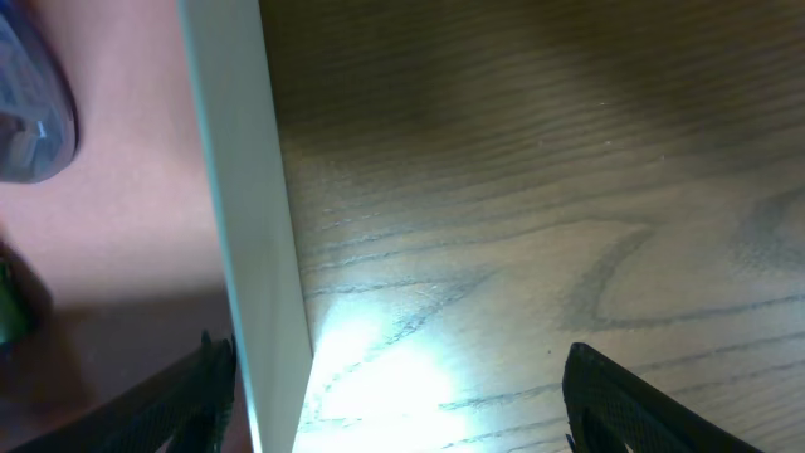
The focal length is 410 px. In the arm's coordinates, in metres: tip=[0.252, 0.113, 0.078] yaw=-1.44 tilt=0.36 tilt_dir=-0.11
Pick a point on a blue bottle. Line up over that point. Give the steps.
Blue bottle: pixel (38, 108)
Going straight down, the gripper lands at: (381, 285)
Offset right in the picture: about -0.124 m
Offset up in the picture: about 0.072 m
Picture right, in the arm's axes = (cos(yaw), sin(yaw)) = (cos(-1.44), sin(-1.44)) = (0.130, -0.991)
Picture up, in the arm's axes = (-sin(yaw), cos(yaw)) = (0.991, 0.130)
Move = offset right * picture right + offset up * picture up = -0.124 * (0.130, -0.991) + 0.072 * (0.991, 0.130) = (0.055, 0.132) m
Goal = tip + move = (0.252, 0.113) + (0.055, 0.132) = (0.307, 0.245) m
Length of the move = sqrt(0.055^2 + 0.132^2) = 0.143 m
Already lined up (within 0.02 m)? 0.143 >= 0.02, so no
